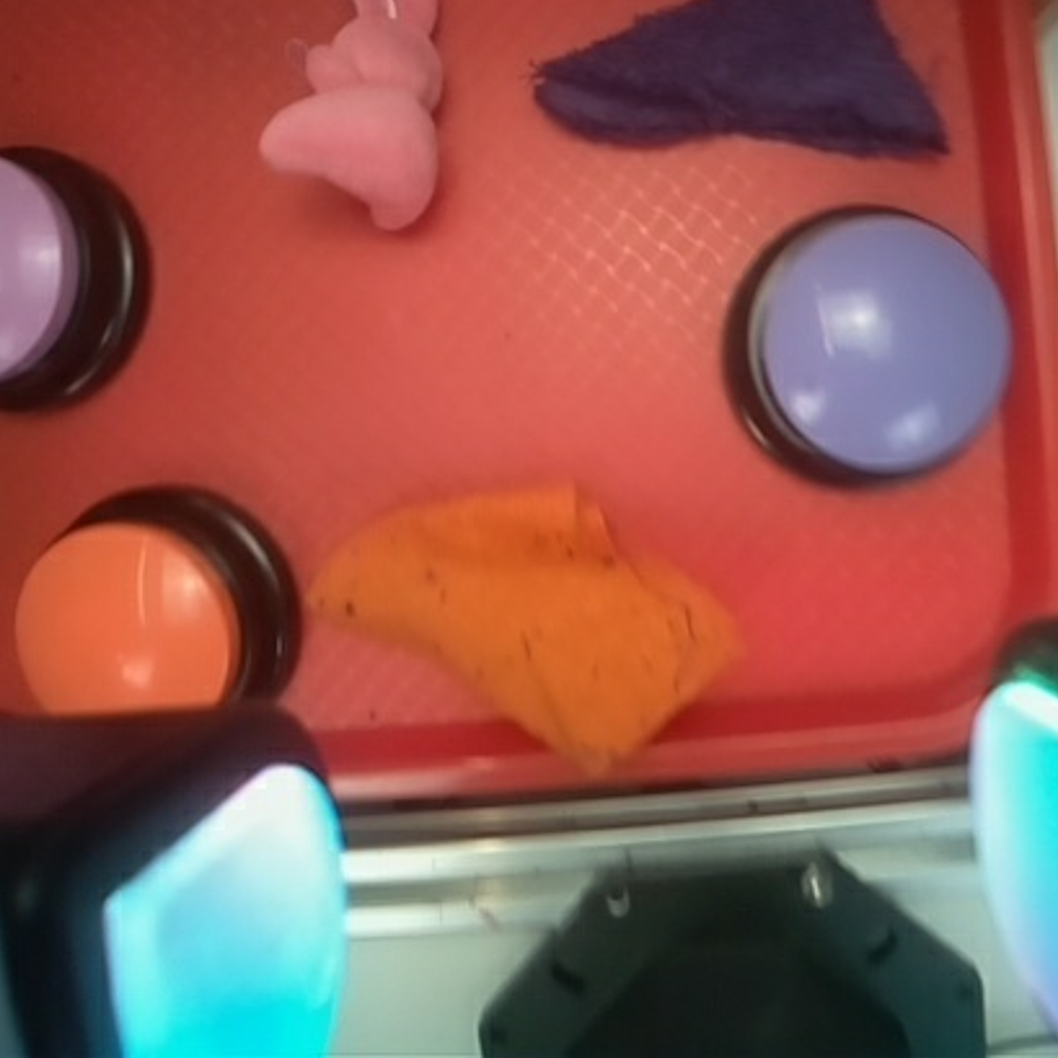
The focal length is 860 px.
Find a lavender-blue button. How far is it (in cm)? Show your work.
Pixel: (875, 327)
Opposite edges: (879, 210), (879, 477)
Apparent span = 477 - 210 = 267 px
Physical span ≈ 7.7 cm
Distance = focal length · physical span / apparent span = 860 · 7.7 / 267 = 24.8 cm
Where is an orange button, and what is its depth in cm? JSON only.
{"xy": [128, 624], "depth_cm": 24.4}
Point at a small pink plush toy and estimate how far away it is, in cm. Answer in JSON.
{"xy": [366, 133], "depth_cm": 23.2}
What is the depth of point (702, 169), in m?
0.27
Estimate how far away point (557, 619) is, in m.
0.24
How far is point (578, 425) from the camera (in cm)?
27.4
